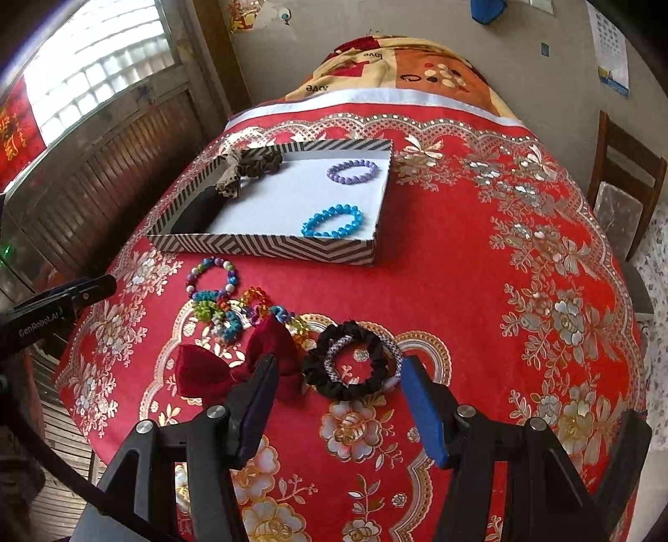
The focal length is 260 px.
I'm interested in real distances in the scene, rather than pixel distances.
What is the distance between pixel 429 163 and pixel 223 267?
1.076ft

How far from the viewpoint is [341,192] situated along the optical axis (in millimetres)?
318

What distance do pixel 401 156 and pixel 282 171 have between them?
0.195 m

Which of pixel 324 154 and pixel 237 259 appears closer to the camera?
pixel 237 259

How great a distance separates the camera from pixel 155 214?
411 mm

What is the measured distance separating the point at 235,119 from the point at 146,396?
2.118ft

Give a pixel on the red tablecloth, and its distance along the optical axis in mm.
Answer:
(459,292), 216 mm

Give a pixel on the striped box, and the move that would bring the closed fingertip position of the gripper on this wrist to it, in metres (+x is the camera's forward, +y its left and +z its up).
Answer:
(267, 248), offset (0.127, 0.071, 0.085)

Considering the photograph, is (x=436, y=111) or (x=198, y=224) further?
(x=436, y=111)

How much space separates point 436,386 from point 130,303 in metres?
0.386

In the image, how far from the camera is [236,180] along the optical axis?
1.096 feet

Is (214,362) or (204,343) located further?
(204,343)

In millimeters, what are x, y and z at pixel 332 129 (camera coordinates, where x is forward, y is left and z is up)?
(413, 7, 313)

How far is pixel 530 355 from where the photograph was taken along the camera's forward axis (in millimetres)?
171

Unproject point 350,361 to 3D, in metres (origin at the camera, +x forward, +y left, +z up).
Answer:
(0.198, -0.012, -0.052)

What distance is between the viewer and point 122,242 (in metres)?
0.466

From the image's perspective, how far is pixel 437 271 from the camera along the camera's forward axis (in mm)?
232

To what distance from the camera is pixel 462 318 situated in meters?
0.202

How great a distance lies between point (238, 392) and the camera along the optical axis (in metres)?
0.086
